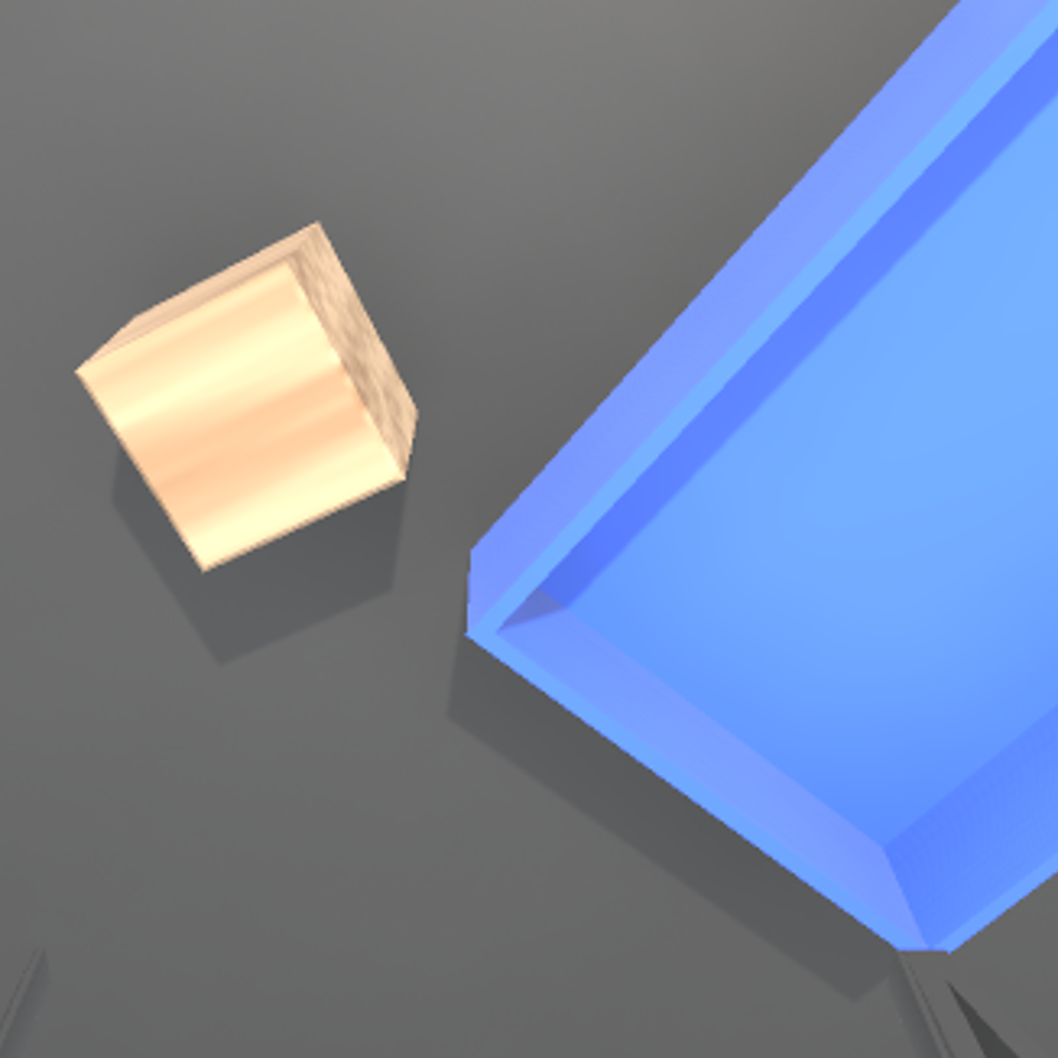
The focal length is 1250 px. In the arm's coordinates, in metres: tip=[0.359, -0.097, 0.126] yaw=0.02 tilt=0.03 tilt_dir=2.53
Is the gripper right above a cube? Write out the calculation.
Cube: at (258, 400)
Where the gripper would land: (484, 506)
Error right in the image ≈ -0.032 m
Error up in the image ≈ 0.031 m
Image right, in the arm's axes = (cos(yaw), sin(yaw)) = (cos(0.02), sin(0.02)) = (1.000, 0.020)
Image up, in the arm's axes = (-sin(yaw), cos(yaw)) = (-0.020, 1.000)
Move = error right · image right + error up · image up = -0.032 · (1.000, 0.020) + 0.031 · (-0.020, 1.000) = (-0.033, 0.030) m
Goal = tip + move = (0.359, -0.097) + (-0.033, 0.030) = (0.326, -0.067) m
Distance to move = √((-0.033)² + 0.030²) = 0.045 m
Lined up (within 0.02 m)? 0.045 ≥ 0.02, so no
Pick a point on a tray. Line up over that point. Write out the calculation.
Tray: at (952, 472)
Where the gripper would land: (484, 506)
Error right in the image ≈ 0.082 m
Error up in the image ≈ 0.008 m
Image right, in the arm's axes = (cos(yaw), sin(yaw)) = (cos(0.02), sin(0.02)) = (1.000, 0.020)
Image up, in the arm's axes = (-sin(yaw), cos(yaw)) = (-0.020, 1.000)
Move = error right · image right + error up · image up = 0.082 · (1.000, 0.020) + 0.008 · (-0.020, 1.000) = (0.082, 0.010) m
Goal = tip + move = (0.359, -0.097) + (0.082, 0.010) = (0.441, -0.087) m
Distance to move = √(0.082² + 0.010²) = 0.083 m
Already lined up (within 0.02 m)? 0.083 ≥ 0.02, so no
